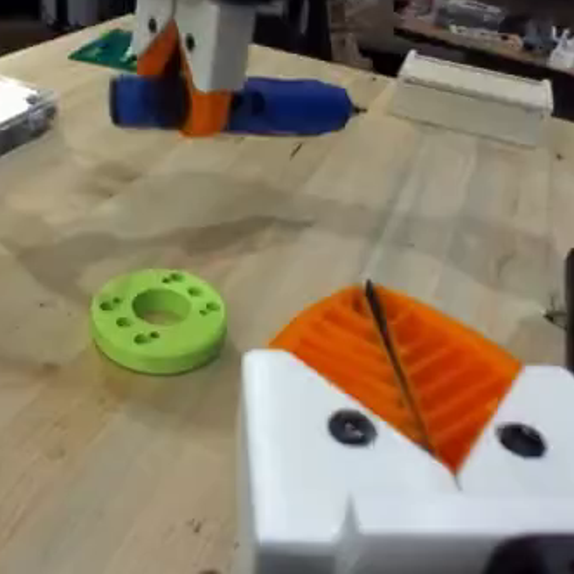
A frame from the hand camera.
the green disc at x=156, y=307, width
9.3 cm.

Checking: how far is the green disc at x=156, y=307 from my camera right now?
47.7 cm.

